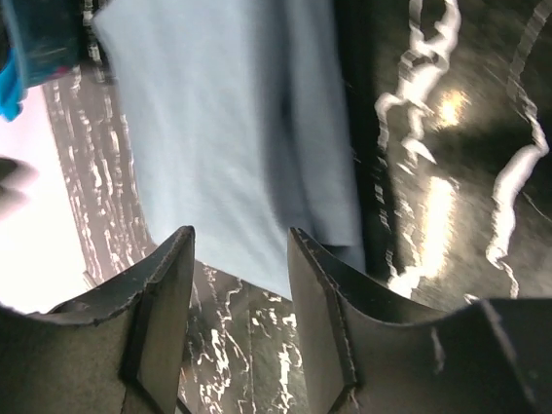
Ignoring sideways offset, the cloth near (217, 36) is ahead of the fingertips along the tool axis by 10 centimeters.
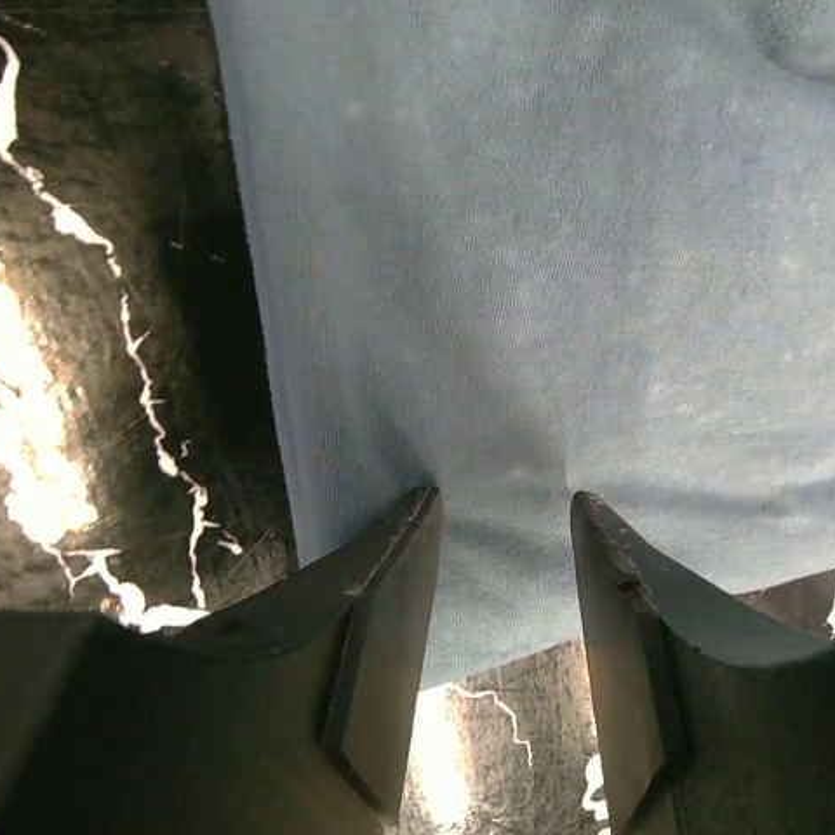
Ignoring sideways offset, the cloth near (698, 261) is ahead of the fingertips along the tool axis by 4 centimeters.
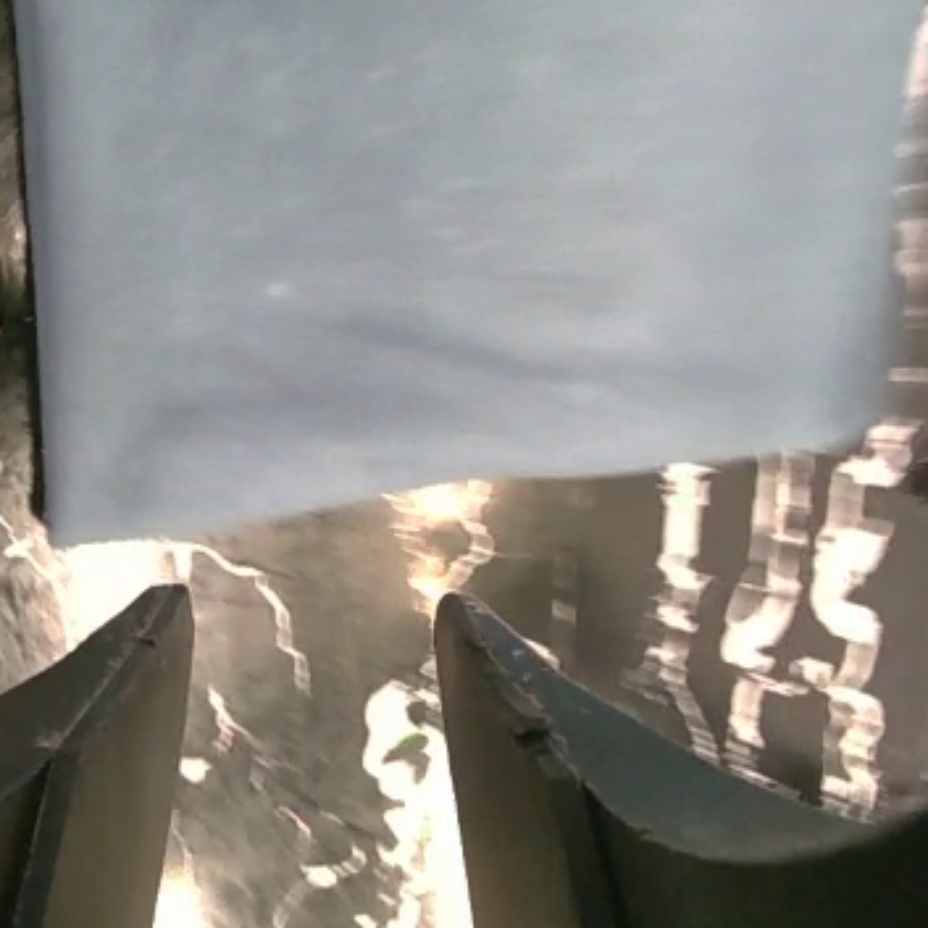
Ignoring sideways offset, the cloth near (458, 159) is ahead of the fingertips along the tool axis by 12 centimeters.
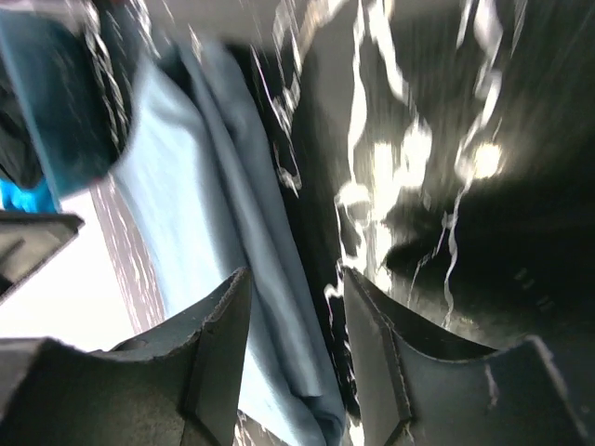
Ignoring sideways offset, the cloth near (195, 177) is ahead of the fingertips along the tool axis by 5 centimeters.
